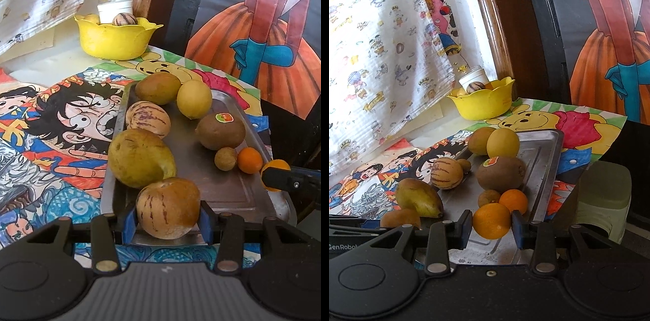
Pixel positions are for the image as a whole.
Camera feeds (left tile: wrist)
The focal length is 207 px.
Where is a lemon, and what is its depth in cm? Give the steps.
Pixel: (194, 99)
Edge pixels: (176, 101), (212, 97)
Size in the image = √((212 − 176)² + (101 − 97)²) = 36 px
Real size ≈ 5.3 cm
Distance from the camera = focal length × real size / size in the image = 207 × 5.3 / 36 = 30.5 cm
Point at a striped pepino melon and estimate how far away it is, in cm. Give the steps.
Pixel: (147, 120)
Edge pixels: (126, 112), (171, 125)
Size in the image = √((171 − 126)² + (125 − 112)²) = 47 px
Real size ≈ 5.3 cm
Distance from the camera = focal length × real size / size in the image = 207 × 5.3 / 47 = 23.3 cm
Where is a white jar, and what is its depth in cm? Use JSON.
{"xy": [115, 10], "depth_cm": 35.9}
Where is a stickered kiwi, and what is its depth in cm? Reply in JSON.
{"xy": [220, 132], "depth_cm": 23.8}
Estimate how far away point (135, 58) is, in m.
0.497
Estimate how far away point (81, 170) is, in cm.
19.9
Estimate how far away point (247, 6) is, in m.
0.572
